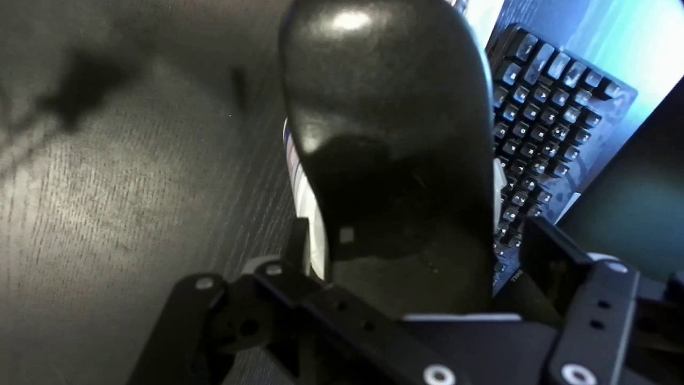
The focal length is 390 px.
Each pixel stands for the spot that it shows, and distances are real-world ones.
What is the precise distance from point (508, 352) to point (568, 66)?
1.220 ft

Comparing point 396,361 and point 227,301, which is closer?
point 396,361

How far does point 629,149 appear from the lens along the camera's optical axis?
0.44 meters

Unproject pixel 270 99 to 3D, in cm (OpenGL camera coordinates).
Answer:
(-7.0, 8.8, -36.8)

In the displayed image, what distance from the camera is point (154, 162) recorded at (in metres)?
0.37

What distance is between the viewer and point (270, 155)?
0.39 m

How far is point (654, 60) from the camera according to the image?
0.43 m

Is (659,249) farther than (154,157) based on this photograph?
Yes

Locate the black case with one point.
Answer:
(395, 134)

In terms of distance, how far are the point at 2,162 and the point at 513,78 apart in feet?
1.55

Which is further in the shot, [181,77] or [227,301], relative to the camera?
[181,77]

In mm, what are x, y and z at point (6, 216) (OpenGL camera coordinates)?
(-314, -21, -365)

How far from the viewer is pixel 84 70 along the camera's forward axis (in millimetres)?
337

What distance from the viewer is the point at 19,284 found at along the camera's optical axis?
38.8 centimetres

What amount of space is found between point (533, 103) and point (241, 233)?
320mm

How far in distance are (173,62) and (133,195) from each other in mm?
134

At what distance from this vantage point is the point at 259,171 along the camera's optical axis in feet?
1.28

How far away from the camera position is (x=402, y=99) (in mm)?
133
